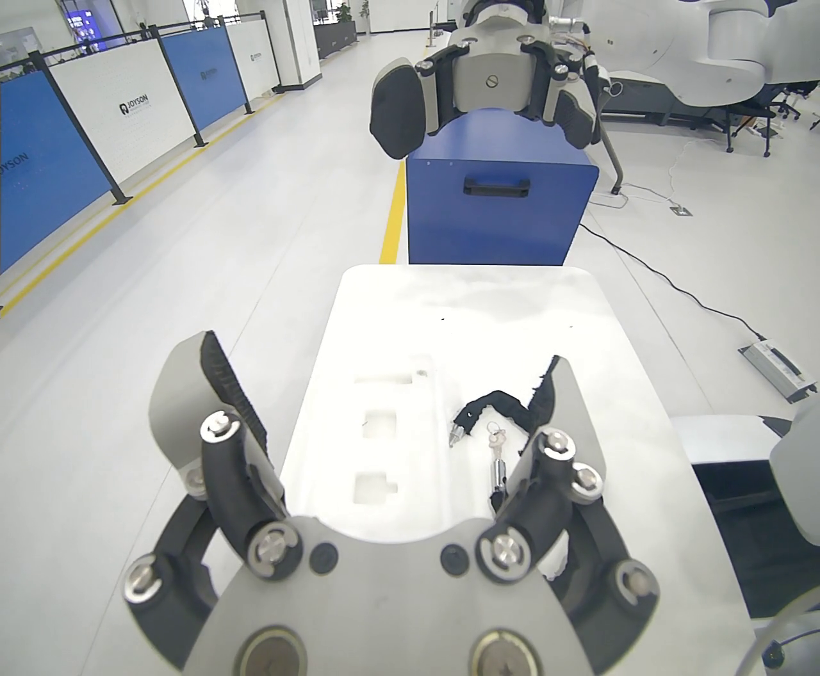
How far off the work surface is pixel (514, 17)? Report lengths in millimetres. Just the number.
451
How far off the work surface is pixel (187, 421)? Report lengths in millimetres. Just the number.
381
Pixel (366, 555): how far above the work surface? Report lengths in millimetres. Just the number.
382
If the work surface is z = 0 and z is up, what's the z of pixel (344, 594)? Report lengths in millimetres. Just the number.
384
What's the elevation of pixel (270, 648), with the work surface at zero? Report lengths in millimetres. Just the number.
385
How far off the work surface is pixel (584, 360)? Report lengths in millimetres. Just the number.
0
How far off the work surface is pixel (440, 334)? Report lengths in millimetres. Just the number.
0
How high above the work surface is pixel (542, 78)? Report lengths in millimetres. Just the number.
419
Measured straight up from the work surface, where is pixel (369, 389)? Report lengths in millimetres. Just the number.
29
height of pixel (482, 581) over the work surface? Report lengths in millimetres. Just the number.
384
